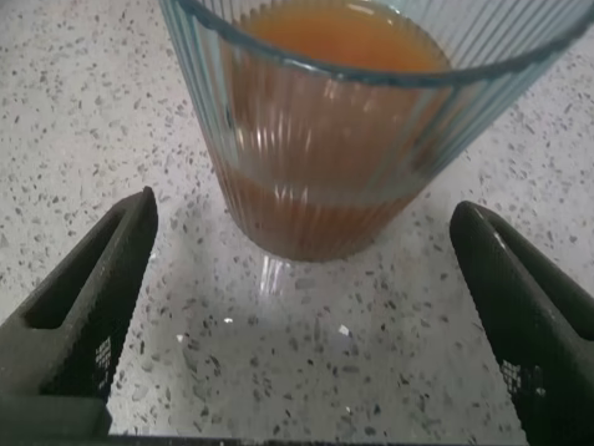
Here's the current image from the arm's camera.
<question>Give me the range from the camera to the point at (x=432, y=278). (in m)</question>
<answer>0.160</answer>
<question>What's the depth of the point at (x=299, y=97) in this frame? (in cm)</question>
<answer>6.5</answer>
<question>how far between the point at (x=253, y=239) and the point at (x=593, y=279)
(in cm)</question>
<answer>13.6</answer>
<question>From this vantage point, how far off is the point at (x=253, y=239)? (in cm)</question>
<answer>15.5</answer>
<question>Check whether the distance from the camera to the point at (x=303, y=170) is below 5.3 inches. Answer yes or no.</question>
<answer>Yes</answer>
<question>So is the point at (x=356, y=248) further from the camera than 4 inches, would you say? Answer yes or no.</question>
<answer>Yes</answer>
